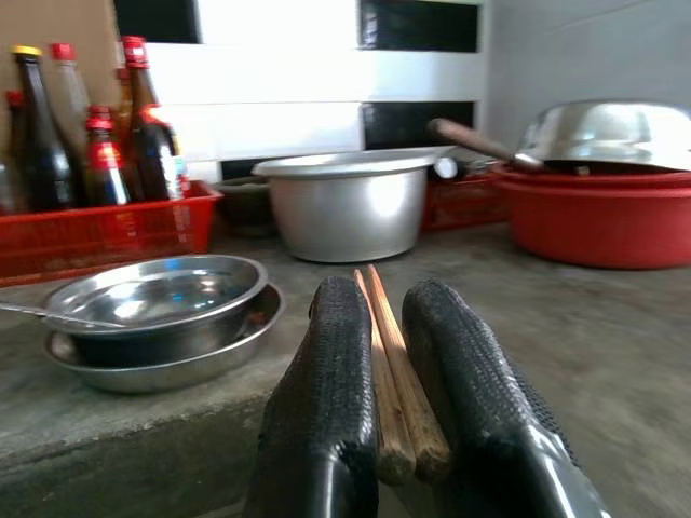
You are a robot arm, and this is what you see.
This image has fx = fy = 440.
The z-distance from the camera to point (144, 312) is 363 mm.
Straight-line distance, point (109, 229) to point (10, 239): 98 mm.
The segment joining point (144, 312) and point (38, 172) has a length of 293 mm.
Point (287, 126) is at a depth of 811 mm.
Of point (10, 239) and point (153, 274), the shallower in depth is point (153, 274).
